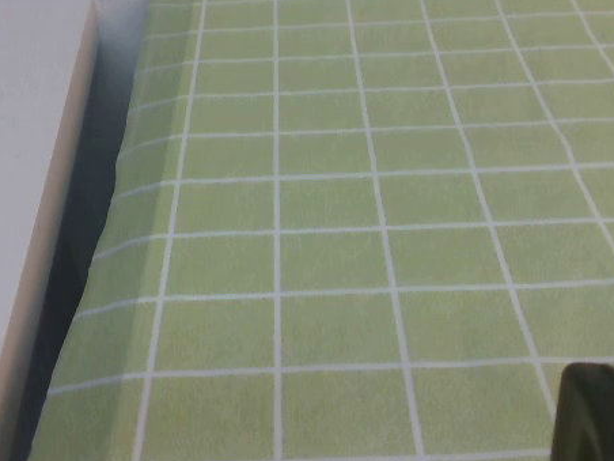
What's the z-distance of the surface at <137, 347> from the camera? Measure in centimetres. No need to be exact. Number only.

33

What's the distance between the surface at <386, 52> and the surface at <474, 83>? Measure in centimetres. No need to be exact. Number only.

6

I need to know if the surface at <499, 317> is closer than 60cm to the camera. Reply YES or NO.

YES

